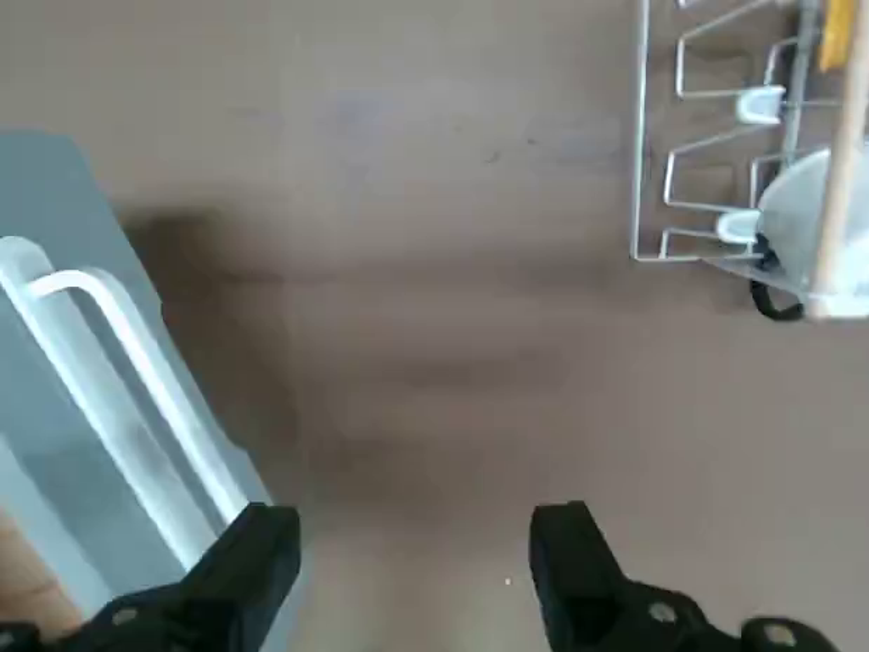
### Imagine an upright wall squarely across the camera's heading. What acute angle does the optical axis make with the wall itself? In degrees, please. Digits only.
16

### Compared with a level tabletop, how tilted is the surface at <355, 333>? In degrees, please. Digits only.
0

